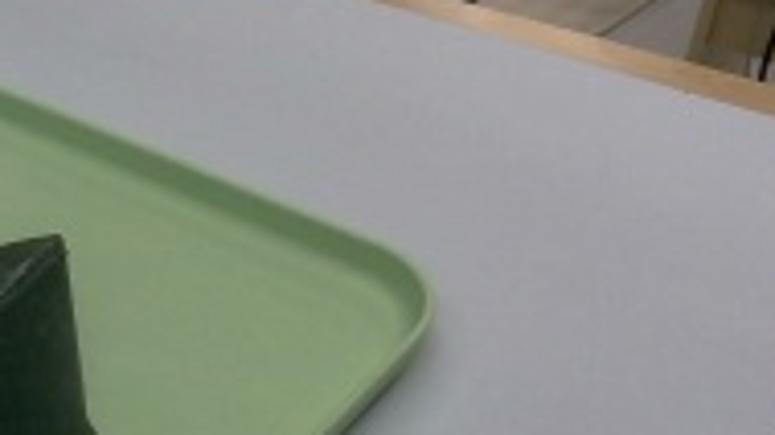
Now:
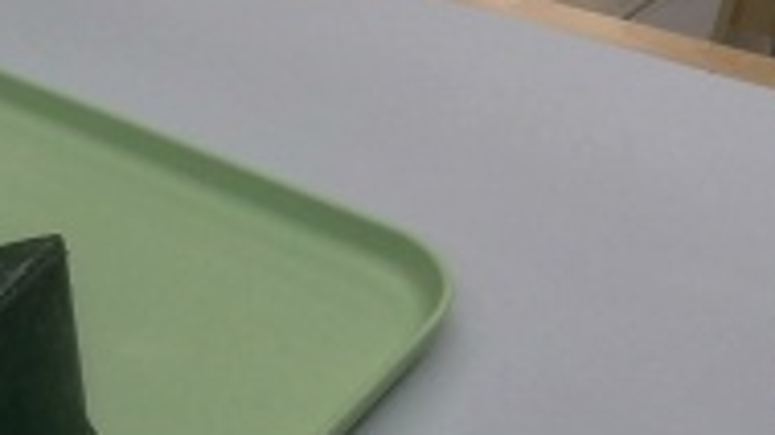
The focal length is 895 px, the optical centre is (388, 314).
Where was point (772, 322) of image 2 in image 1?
[745, 336]
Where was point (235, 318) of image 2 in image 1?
[221, 330]
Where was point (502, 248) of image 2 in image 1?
[482, 263]
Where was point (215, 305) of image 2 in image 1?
[201, 318]
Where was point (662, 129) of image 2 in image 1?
[638, 147]
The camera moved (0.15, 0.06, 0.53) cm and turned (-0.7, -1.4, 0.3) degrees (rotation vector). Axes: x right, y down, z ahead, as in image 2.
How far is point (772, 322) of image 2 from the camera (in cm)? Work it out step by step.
Same point in image 1: (745, 336)
Lens distortion: small
Corrected for the turn = (745, 336) rotated by (0.7, 1.4, -0.3) degrees = (771, 323)
Disparity in x = 771 - 772 = -1 px, too small to triangulate
Estimated depth ≈ 27.3 cm
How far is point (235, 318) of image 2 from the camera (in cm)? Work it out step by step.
Same point in image 1: (221, 330)
Lens distortion: small
Corrected for the turn = (221, 330) rotated by (0.7, 1.4, -0.3) degrees = (244, 320)
Disparity in x = 244 - 235 = 9 px, too small to triangulate
Estimated depth ≈ 25.5 cm
